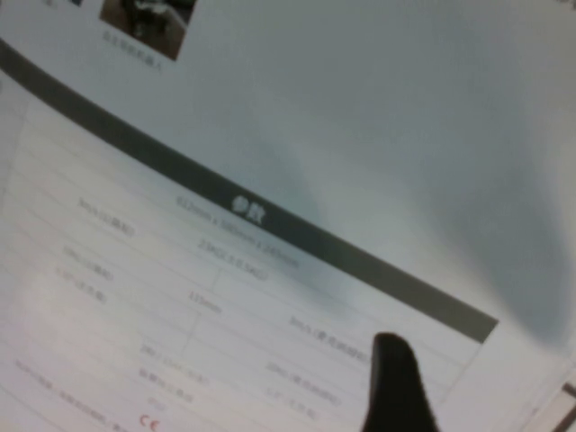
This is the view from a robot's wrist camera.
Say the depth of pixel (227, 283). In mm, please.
147 millimetres
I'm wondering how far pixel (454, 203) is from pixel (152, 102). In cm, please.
7.9 centimetres
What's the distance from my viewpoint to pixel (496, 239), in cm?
12.9 centimetres
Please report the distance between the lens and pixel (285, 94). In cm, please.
13.0 centimetres
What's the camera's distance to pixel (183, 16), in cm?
13.1 centimetres
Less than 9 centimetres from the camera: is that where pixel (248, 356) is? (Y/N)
N
